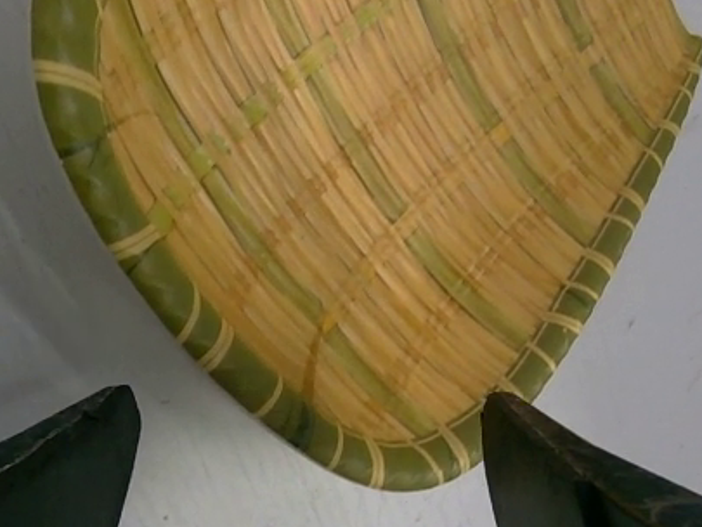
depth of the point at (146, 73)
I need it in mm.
141 millimetres
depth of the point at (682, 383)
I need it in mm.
315 millimetres
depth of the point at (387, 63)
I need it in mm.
194 millimetres
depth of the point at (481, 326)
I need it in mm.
201 millimetres
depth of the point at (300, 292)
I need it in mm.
173 millimetres
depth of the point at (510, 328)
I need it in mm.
203 millimetres
